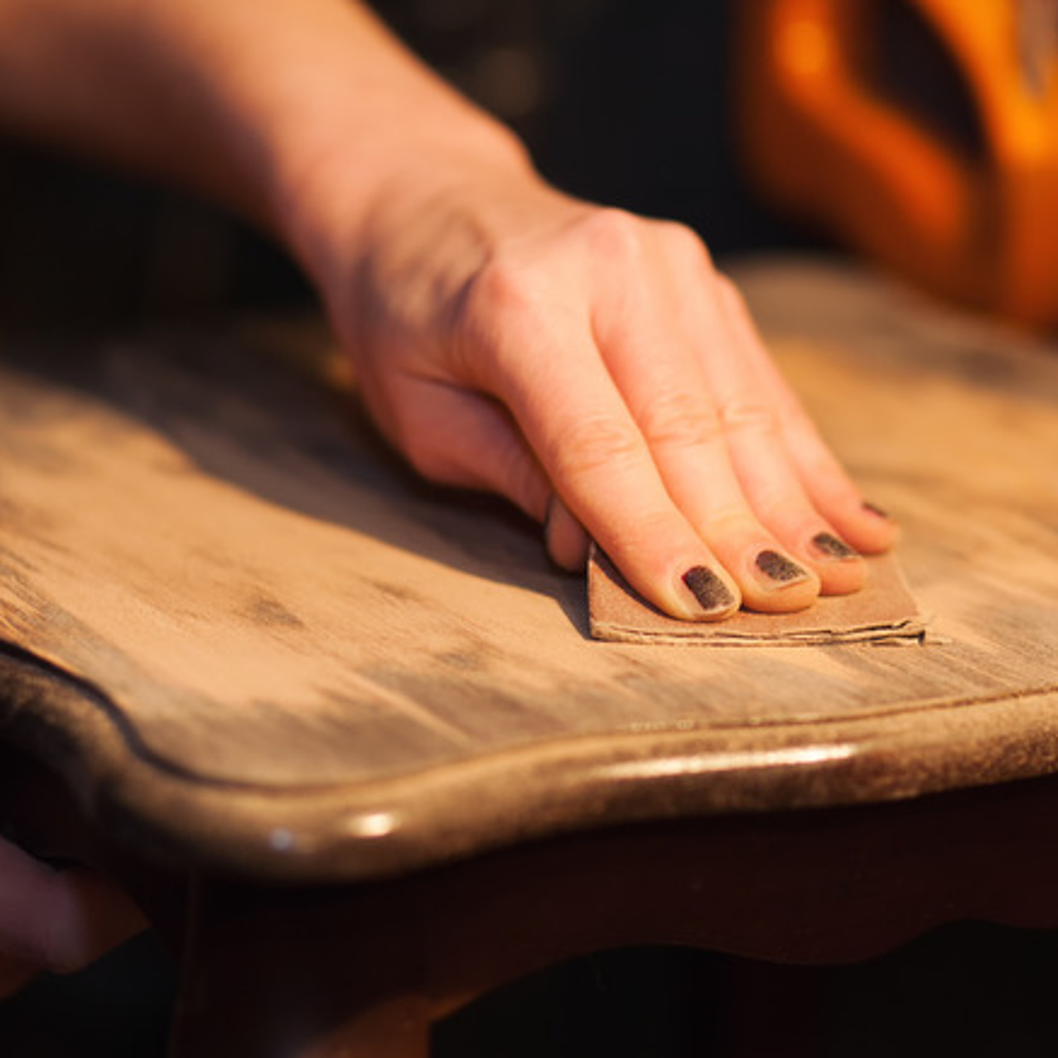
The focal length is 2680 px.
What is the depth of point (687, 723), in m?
0.617
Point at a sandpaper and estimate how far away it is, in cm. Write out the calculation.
Location: (762, 629)
Endpoints: (590, 614), (928, 619)
Apparent size = sqrt((928 - 590)^2 + (619 - 614)^2) = 338 px
True size ≈ 8.5 cm
Distance = focal length * true size / apparent size = 2680 * 8.5 / 338 = 67.4 cm
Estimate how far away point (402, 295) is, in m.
0.758
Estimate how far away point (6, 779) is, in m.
0.662
